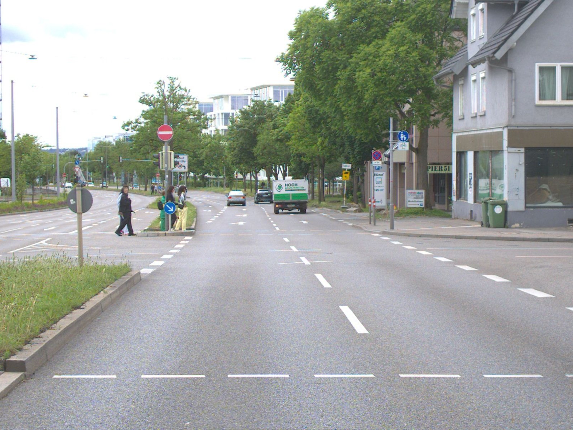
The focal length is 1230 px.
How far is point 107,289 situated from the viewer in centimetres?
1596

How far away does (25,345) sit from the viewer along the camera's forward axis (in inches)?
406

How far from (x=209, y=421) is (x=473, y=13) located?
4502 centimetres

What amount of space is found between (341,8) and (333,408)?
190ft

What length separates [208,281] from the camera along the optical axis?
2005 centimetres

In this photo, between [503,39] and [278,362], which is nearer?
[278,362]

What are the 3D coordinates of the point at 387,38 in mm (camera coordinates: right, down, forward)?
(4969, -8630, 60564)

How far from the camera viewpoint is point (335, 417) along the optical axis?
331 inches

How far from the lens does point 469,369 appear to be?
10.7 m

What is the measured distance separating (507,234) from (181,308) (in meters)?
24.4

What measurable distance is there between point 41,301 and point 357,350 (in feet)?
13.1

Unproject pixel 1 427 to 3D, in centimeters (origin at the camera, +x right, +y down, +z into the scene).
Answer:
(-185, 137, 792)

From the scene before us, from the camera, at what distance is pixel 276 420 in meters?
8.26

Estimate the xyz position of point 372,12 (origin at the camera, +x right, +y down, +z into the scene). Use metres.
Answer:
(4.25, -9.94, 60.63)

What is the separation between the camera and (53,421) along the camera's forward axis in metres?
8.16

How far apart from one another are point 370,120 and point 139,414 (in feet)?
175

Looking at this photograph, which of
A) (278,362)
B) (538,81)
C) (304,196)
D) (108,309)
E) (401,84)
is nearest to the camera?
(278,362)

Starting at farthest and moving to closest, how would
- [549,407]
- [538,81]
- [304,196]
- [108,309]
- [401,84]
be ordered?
[304,196]
[401,84]
[538,81]
[108,309]
[549,407]

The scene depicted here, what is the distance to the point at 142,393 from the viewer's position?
30.3 feet

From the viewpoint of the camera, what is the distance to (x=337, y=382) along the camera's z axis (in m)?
9.73

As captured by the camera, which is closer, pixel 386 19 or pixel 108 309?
pixel 108 309

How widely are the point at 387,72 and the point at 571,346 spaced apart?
47.0m

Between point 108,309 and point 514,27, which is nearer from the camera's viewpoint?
point 108,309
